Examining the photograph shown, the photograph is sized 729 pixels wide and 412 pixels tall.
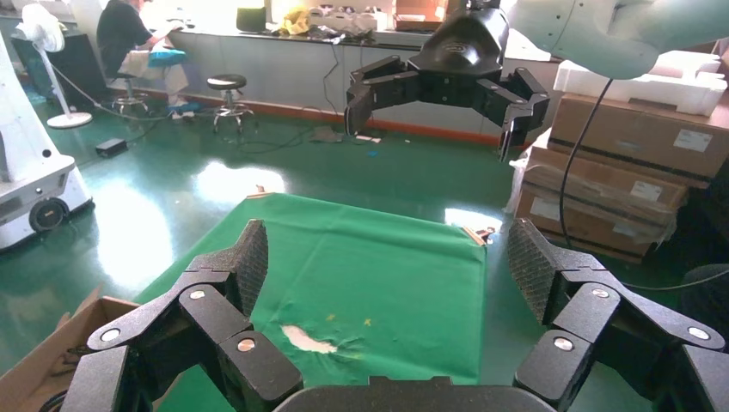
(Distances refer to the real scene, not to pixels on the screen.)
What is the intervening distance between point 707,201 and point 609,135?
2.412ft

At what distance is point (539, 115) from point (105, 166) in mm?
3150

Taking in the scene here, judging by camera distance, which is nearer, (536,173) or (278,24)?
(536,173)

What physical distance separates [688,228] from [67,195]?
3.601 m

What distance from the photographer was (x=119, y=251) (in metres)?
1.951

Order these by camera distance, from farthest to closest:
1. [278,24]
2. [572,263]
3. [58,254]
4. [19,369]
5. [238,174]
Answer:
[278,24] → [238,174] → [58,254] → [19,369] → [572,263]

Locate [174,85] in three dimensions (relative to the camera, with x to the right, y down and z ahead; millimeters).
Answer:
(-1771, -1166, 3454)

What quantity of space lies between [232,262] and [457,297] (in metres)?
0.622

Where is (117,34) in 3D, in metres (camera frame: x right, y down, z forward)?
(-2.116, -1.503, 3.159)

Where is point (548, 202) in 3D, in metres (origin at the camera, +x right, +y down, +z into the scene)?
(0.995, -0.046, 2.030)

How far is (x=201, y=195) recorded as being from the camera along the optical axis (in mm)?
2408

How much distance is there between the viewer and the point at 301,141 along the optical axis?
10.149 feet

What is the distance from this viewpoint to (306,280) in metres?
0.712

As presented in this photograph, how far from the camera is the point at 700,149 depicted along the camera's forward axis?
1.654 m

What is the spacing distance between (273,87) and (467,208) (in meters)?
2.092

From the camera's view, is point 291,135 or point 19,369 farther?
point 291,135

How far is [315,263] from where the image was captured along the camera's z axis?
75.6cm

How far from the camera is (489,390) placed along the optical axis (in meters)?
0.071

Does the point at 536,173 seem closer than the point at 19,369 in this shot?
No

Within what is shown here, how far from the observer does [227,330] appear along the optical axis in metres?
0.092

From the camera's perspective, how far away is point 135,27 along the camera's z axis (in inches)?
123.97

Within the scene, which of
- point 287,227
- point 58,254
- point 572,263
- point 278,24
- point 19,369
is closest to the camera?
point 572,263

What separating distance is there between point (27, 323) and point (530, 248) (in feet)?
6.918
